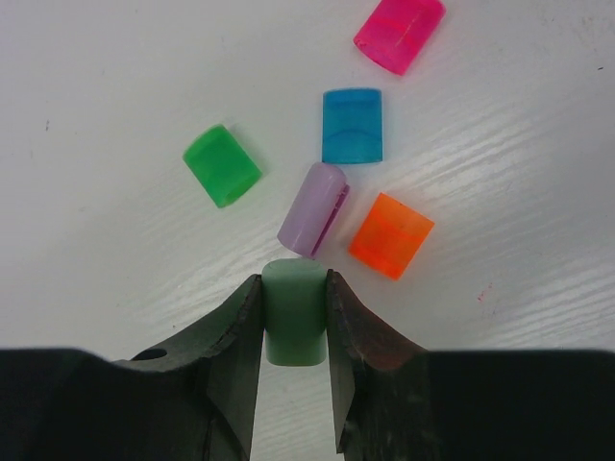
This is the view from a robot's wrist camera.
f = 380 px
**Give the 3D distance separating the pink cap near [400, 26] and the blocky orange cap near [391, 234]. Report lengths in mm. No need to be exact. Answer in JSON.**
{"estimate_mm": 87}

**Tell me the width of the blocky orange cap near [391, 234] in the real world. Report lengths in mm. No need to be exact. Answer in JSON.**
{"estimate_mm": 25}

**What's the distance from my viewpoint to the blocky orange cap near [391, 234]? Report lengths in mm. No need to be exact. Answer in JSON.**
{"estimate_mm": 161}

**What's the distance from my viewpoint to the pink cap near [400, 26]? Report lengths in mm. No need to be exact. Answer in JSON.**
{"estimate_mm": 157}

